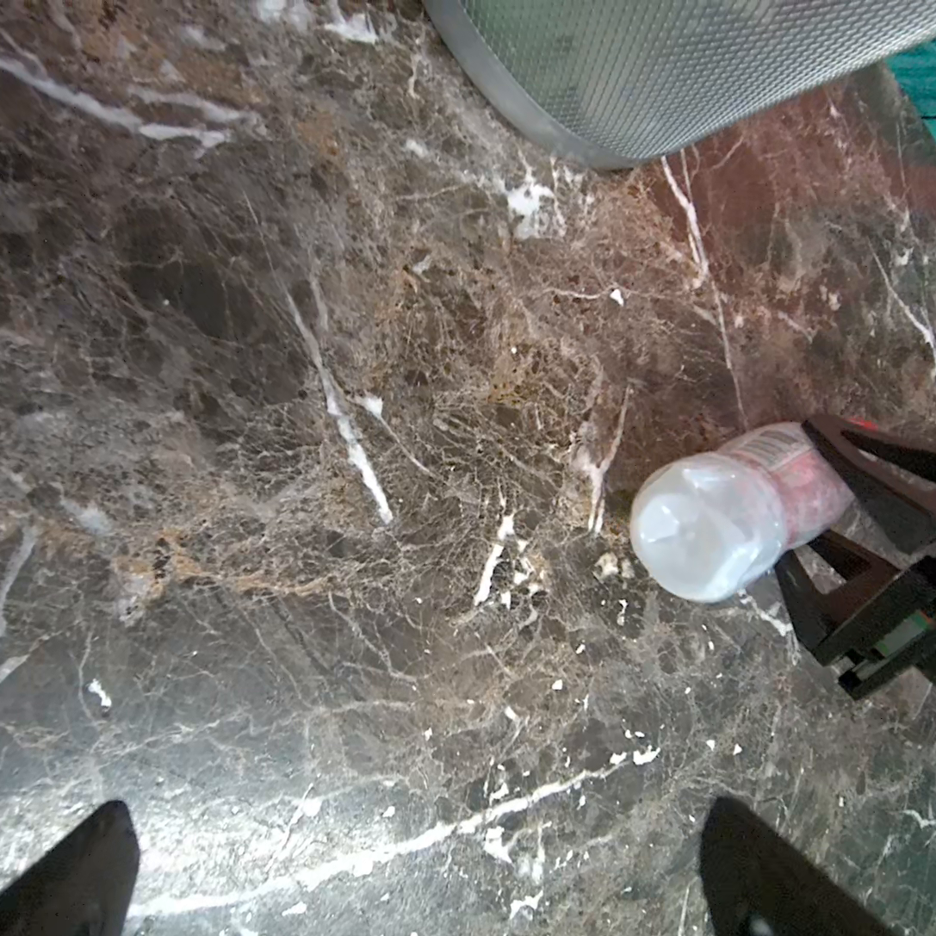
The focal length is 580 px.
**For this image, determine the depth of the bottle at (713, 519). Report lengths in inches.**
around 8.9 in

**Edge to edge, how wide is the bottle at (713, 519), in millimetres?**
around 53 mm

